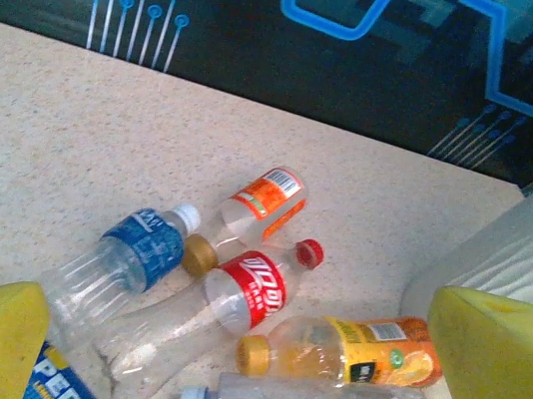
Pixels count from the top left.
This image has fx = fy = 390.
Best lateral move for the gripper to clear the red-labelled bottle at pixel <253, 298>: left.
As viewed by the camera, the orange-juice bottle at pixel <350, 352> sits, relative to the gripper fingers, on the right.
